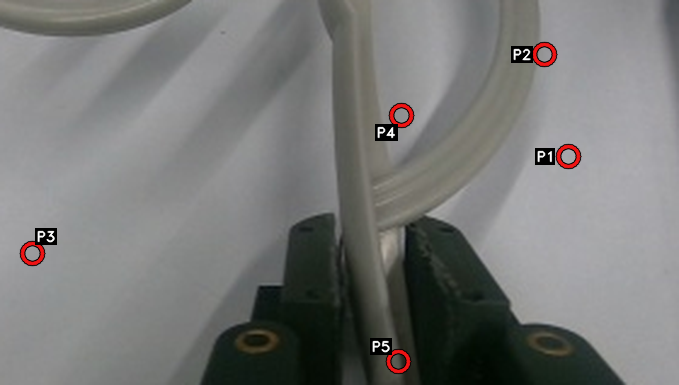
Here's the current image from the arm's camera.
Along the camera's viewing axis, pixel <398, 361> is 3.3 in out.
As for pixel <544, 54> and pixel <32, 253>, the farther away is pixel <544, 54>.
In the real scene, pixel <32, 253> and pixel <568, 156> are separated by 5.1 in, point to point.
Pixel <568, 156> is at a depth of 5.2 in.
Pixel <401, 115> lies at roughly 5.4 in from the camera.
